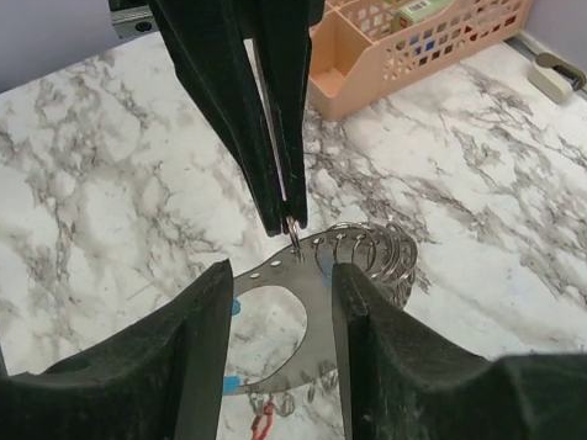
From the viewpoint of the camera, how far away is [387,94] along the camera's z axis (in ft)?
2.01

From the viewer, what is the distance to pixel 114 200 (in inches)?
21.96

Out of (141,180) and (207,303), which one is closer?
(207,303)

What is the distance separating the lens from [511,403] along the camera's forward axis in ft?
0.11

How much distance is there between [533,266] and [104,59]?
621 mm

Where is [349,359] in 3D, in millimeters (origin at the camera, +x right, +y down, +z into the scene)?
(12, 31, 107)

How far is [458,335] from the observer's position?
17.41 inches

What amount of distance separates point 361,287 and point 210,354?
0.04m

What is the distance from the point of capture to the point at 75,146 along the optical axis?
60.9 cm

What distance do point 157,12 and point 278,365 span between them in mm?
354

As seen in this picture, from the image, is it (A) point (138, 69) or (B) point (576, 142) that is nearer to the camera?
(B) point (576, 142)

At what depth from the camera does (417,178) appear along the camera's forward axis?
54.1cm

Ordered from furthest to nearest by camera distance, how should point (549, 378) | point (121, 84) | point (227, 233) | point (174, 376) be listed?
point (121, 84), point (227, 233), point (174, 376), point (549, 378)

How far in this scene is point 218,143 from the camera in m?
0.59

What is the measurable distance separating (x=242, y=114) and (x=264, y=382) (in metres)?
0.34

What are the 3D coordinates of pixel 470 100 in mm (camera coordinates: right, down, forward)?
(222, -150, 600)

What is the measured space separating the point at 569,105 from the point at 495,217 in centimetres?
20.4

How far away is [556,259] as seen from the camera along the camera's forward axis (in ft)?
1.56

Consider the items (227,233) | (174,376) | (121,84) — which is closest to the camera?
(174,376)

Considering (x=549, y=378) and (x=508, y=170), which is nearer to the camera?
(x=549, y=378)

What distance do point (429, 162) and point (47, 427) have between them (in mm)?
542

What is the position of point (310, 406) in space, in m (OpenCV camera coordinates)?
(0.015, 0.160, 0.420)

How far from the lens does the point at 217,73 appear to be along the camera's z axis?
0.13m
